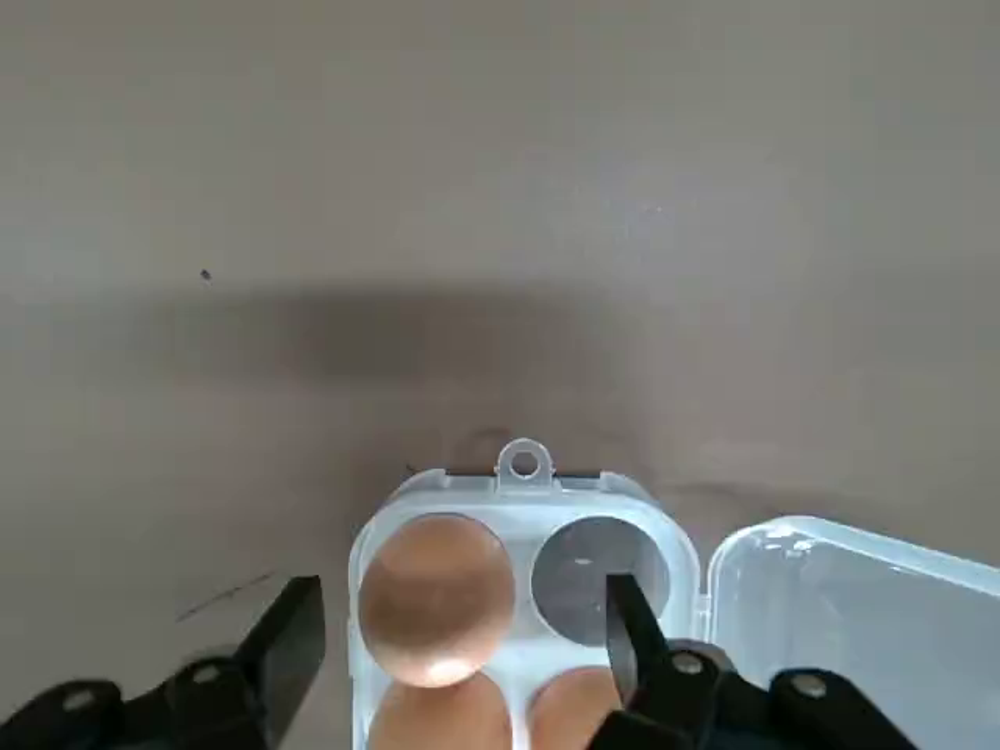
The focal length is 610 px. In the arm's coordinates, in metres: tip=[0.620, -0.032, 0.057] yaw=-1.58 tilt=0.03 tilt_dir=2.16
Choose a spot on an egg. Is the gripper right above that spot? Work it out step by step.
Egg: pixel (439, 600)
Going straight down, the gripper lands at: (469, 583)
Offset right in the image ≈ -0.007 m
Offset up in the image ≈ -0.004 m
Image right, in the arm's axes = (cos(yaw), sin(yaw)) = (cos(-1.58), sin(-1.58)) = (-0.009, -1.000)
Image up, in the arm's axes = (-sin(yaw), cos(yaw)) = (1.000, -0.009)
Move = offset right × image right + offset up × image up = -0.007 × (-0.009, -1.000) + (-0.004) × (1.000, -0.009) = (-0.004, 0.007) m
Target = tip + move = (0.620, -0.032) + (-0.004, 0.007) = (0.616, -0.025) m
Distance to move = √((-0.004)² + 0.007²) = 0.008 m
Lined up (within 0.02 m)? 0.008 < 0.02, so yes
